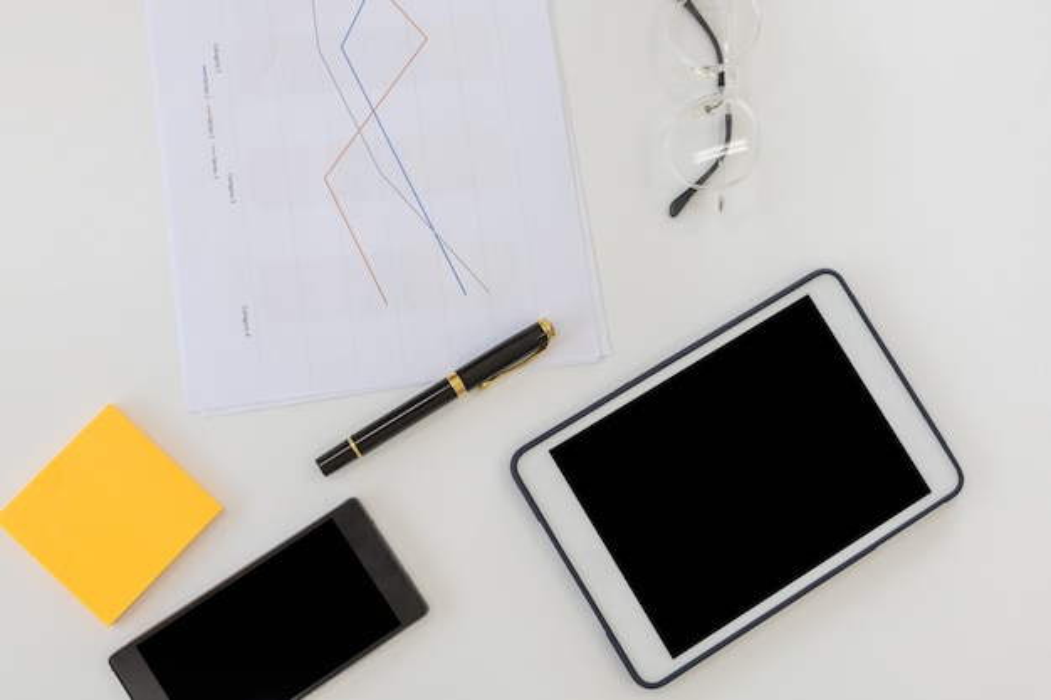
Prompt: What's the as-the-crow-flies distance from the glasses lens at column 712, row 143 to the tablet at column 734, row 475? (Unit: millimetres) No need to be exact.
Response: 174 mm

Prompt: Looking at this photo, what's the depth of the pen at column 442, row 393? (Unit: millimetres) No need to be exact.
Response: 733 mm

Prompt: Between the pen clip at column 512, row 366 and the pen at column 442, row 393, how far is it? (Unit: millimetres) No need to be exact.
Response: 38 mm

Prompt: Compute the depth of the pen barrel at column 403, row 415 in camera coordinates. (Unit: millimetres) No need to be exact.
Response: 731 mm

